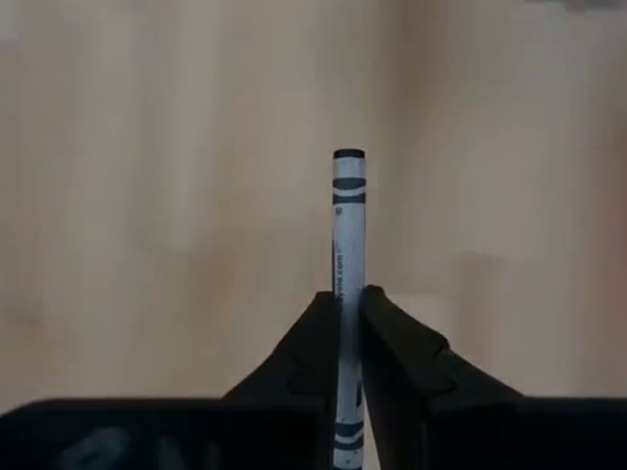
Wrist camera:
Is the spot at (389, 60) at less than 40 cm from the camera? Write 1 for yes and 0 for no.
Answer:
1
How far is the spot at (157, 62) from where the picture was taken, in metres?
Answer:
Approx. 0.222 m
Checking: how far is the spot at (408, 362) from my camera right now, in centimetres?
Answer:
Approx. 6.8 cm
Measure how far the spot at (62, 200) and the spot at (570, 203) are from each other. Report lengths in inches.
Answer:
Approx. 10.8 in
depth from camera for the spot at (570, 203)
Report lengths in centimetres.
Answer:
Approx. 23.5 cm
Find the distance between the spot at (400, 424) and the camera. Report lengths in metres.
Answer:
Approx. 0.071 m
